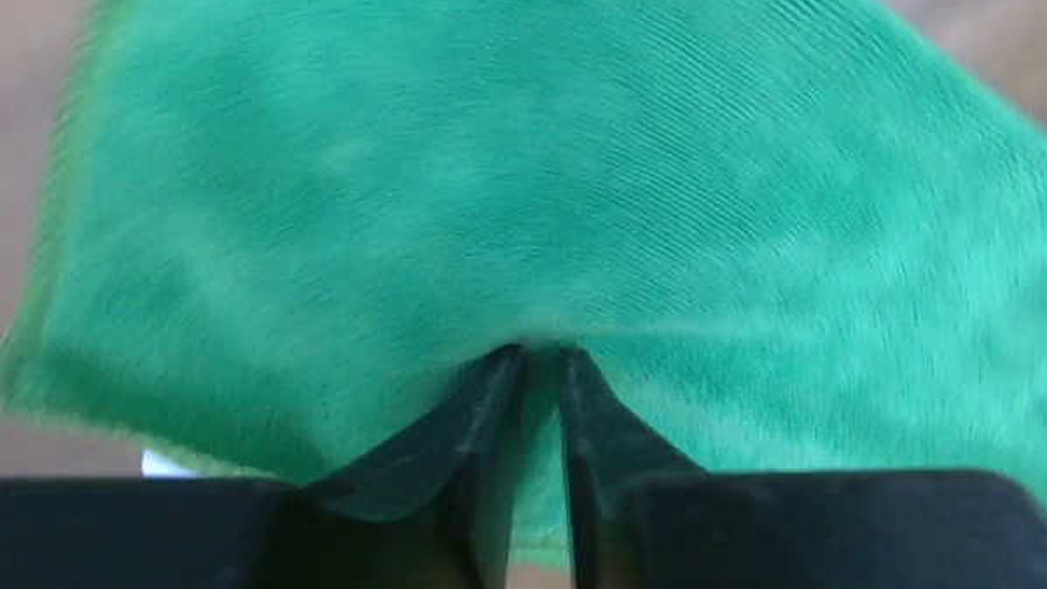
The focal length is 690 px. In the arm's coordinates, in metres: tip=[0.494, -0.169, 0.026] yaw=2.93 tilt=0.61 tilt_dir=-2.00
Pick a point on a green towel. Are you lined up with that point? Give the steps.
Green towel: at (409, 114)
Going straight down, the gripper lands at: (537, 356)
Error right in the image ≈ -0.023 m
Error up in the image ≈ 0.052 m
Image right, in the arm's axes = (cos(yaw), sin(yaw)) = (cos(2.93), sin(2.93)) = (-0.978, 0.210)
Image up, in the arm's axes = (-sin(yaw), cos(yaw)) = (-0.210, -0.978)
Move = error right * image right + error up * image up = -0.023 * (-0.978, 0.210) + 0.052 * (-0.210, -0.978) = (0.012, -0.056) m
New position = tip + move = (0.494, -0.169) + (0.012, -0.056) = (0.506, -0.225) m
Length of the move = sqrt(0.012^2 + (-0.056)^2) = 0.057 m
Lined up (within 0.02 m)? 0.057 >= 0.02, so no
